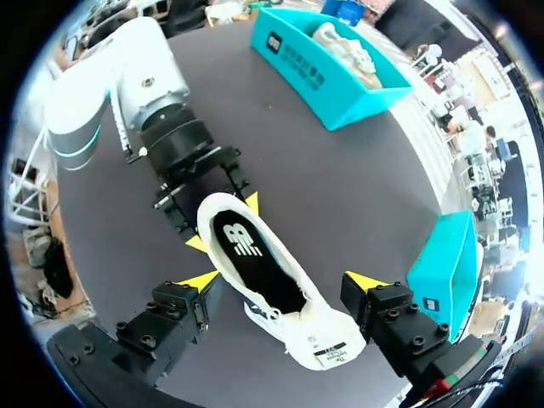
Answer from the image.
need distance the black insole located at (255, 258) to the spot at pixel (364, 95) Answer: 31.3 centimeters or so.
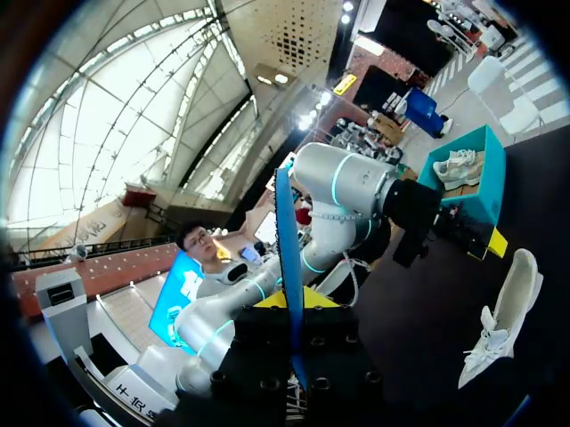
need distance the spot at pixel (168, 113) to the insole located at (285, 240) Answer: 532.4 centimeters or so.
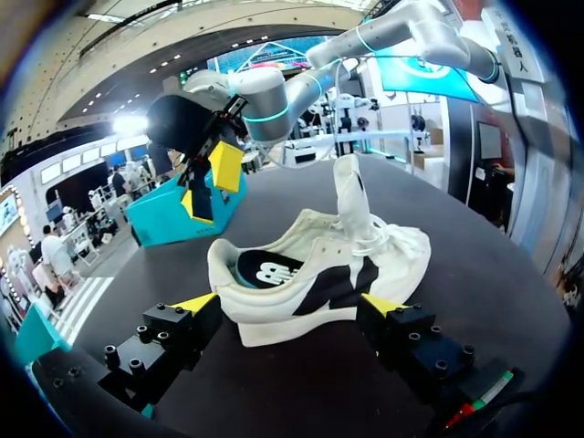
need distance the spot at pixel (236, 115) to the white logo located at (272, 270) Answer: 17.0 centimeters or so.
